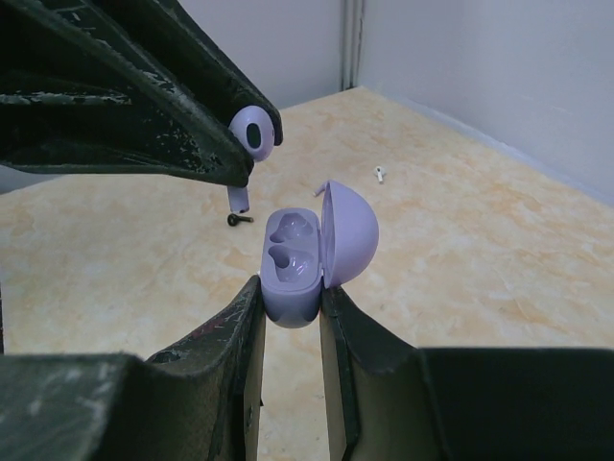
In reality, the earbud located at (252, 129) is 0.014 m wide.
The real width of the lavender charging case is roughly 0.046 m.
Between the earbud located at (252, 129) and the lavender charging case, the one more in the foreground is the earbud.
The estimated depth of the lid from the camera is 0.117 m.
